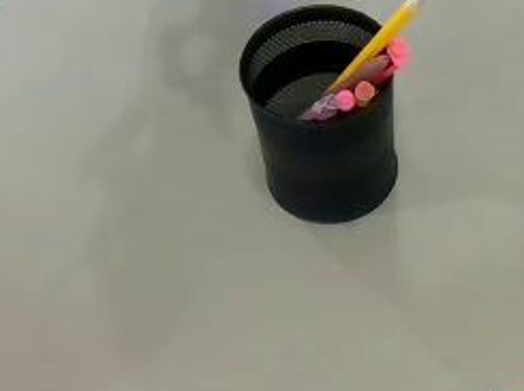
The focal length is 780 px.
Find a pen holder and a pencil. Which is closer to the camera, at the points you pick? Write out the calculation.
Pen holder: at (332, 169), depth ≈ 41.8 cm
Pencil: at (379, 45), depth ≈ 36.0 cm
Compare the depths: 36.0 < 41.8
Answer: pencil
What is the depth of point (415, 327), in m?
0.42
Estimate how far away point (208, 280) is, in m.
0.46
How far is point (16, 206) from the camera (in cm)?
50.6
